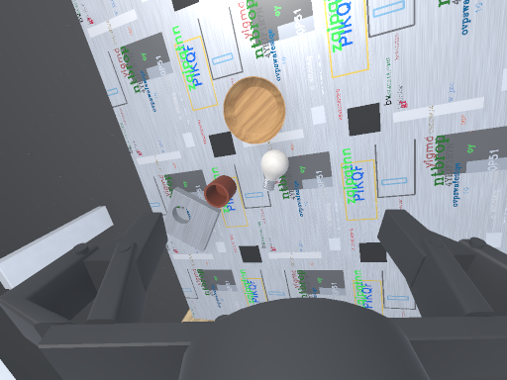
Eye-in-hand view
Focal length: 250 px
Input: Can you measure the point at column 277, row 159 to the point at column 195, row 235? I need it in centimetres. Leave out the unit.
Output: 21
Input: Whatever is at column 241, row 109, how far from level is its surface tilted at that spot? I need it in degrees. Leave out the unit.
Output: 0
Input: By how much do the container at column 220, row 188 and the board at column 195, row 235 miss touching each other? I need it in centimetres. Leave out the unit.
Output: 2
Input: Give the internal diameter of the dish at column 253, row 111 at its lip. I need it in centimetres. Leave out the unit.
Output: 8
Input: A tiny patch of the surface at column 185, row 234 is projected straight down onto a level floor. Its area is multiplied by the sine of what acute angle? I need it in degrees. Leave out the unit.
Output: 90
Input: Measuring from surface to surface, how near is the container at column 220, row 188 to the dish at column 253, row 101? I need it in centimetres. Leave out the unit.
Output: 7
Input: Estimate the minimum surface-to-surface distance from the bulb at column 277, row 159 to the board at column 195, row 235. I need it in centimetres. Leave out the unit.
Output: 9
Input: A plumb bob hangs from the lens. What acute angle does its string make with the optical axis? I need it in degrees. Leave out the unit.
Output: 28
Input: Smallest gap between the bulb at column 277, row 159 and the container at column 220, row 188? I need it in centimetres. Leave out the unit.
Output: 5
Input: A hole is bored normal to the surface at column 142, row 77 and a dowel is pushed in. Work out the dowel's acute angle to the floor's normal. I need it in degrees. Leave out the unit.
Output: 0
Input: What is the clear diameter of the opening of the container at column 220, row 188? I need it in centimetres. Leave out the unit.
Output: 3
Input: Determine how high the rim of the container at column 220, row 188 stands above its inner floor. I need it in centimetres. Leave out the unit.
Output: 3
